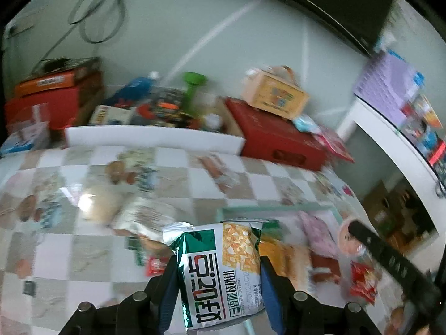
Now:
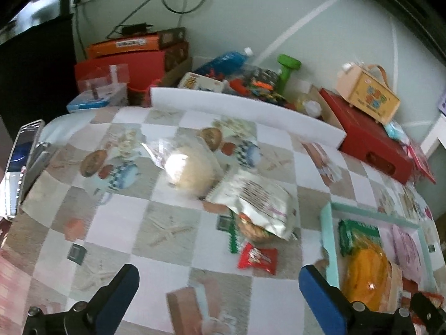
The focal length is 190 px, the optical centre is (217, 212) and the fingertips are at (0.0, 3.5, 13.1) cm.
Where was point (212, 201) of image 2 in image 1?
[117, 227]
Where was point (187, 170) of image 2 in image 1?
[95, 206]
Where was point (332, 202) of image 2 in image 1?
[226, 207]
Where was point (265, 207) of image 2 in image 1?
[155, 225]
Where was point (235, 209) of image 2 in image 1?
[133, 231]
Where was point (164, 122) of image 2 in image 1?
[78, 162]
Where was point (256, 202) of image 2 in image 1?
[148, 222]
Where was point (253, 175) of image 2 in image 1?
[146, 199]
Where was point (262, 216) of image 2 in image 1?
[153, 232]
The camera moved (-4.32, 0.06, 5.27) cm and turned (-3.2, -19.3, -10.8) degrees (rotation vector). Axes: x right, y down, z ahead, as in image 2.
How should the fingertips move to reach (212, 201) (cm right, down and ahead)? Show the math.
Match in image 1: (117, 227)
Lens distortion: too large to triangulate
Depth: about 18.0 cm
Right of the camera = (x - centre x) * depth / focal length = (212 - 217) * 18.0 / 190 = -0.5 cm
Down from the camera = (y - centre y) * depth / focal length = (201 - 212) * 18.0 / 190 = -1.0 cm
Offset = (right, down, depth) - fingertips = (-0.5, -1.0, 18.0) - (0.0, 3.5, 13.1) = (-0.5, -4.5, 4.9) cm
Between the fingers? no
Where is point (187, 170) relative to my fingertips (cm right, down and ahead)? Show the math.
Match in image 1: (95, 206)
Lens distortion: too large to triangulate
Depth: about 19.1 cm
Right of the camera = (x - centre x) * depth / focal length = (187 - 217) * 19.1 / 190 = -3.0 cm
Down from the camera = (y - centre y) * depth / focal length = (170 - 212) * 19.1 / 190 = -4.2 cm
Offset = (right, down, depth) - fingertips = (-3.0, -4.2, 19.1) - (0.0, 3.5, 13.1) = (-3.0, -7.7, 6.0) cm
Between the fingers? no
